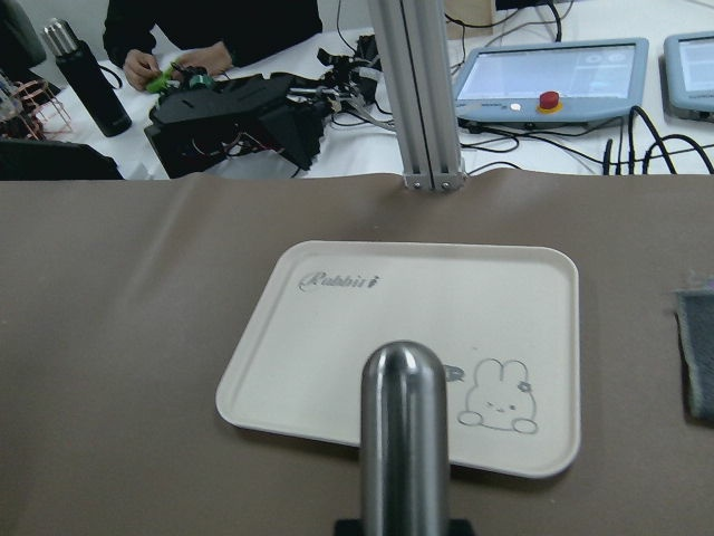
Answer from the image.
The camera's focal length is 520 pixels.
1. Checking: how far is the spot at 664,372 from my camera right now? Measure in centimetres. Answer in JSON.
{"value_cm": 39.9}
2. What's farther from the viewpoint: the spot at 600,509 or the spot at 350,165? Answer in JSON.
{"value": "spot at 350,165"}
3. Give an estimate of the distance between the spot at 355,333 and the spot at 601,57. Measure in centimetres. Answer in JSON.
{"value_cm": 69.7}
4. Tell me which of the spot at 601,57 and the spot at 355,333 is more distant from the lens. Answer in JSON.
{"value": "spot at 601,57"}
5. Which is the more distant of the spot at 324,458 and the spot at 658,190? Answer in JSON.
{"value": "spot at 658,190"}
